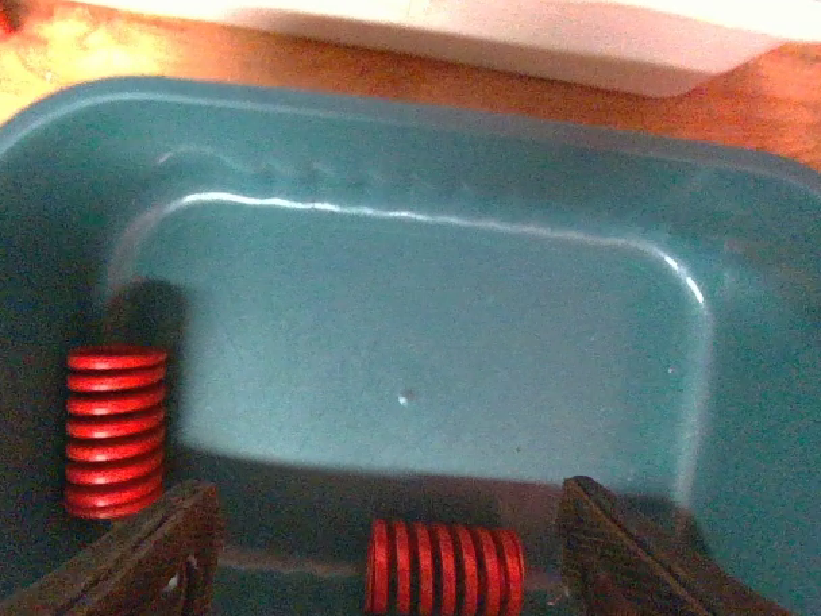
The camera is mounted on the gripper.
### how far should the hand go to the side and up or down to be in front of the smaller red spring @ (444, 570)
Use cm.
right 1.8 and down 7.6

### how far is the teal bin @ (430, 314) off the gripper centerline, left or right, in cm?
right 1.4

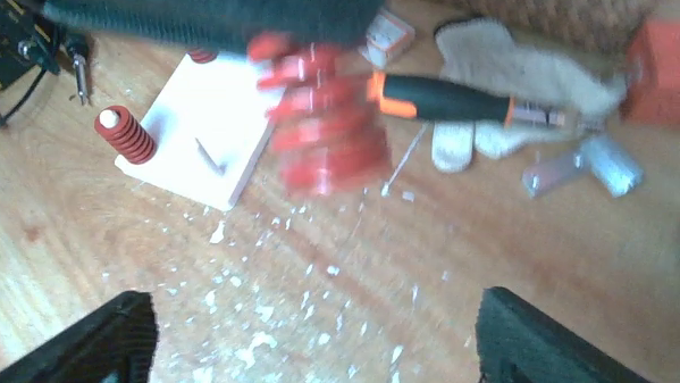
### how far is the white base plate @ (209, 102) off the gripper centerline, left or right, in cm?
left 10.4

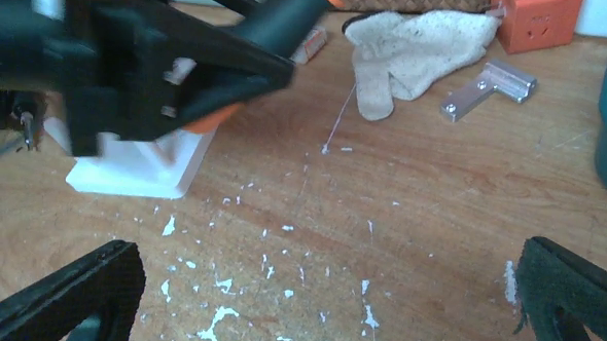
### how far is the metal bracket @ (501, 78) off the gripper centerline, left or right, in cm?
right 14.9

